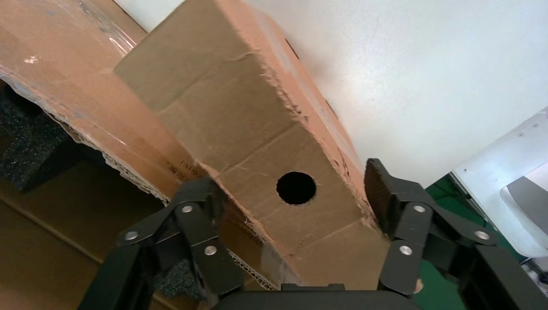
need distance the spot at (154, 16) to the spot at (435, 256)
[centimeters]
25.1

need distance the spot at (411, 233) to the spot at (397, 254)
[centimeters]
1.4

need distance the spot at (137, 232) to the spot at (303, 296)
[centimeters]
6.5

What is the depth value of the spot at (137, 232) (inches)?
4.0

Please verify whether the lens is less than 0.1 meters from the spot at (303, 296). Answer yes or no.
yes

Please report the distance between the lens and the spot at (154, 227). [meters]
0.105

